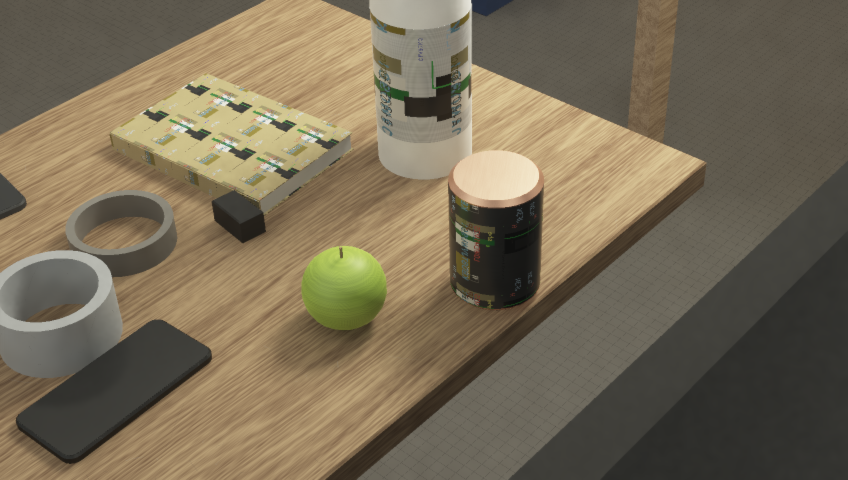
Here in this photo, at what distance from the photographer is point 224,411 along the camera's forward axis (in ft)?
3.095

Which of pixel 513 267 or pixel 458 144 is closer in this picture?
pixel 513 267

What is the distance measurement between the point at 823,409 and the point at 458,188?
47.6 centimetres

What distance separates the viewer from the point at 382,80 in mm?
1121

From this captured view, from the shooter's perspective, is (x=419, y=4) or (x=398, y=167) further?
(x=398, y=167)

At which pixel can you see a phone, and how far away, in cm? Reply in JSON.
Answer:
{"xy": [113, 390], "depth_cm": 95.2}

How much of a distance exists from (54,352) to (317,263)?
0.209 meters

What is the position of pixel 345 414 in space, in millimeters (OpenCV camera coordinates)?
(-58, 128, 938)

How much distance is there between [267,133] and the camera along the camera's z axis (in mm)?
1198

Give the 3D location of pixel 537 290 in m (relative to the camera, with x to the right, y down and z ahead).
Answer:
(0.092, 0.041, 1.034)

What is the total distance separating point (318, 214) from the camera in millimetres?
1129

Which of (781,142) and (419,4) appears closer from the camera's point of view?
(419,4)

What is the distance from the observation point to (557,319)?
2.355m

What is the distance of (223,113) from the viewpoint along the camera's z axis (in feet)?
4.027

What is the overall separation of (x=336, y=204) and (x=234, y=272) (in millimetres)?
122

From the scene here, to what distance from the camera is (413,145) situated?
45.06 inches

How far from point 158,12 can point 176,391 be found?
2523 millimetres

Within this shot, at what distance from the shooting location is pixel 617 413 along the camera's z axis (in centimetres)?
38.5
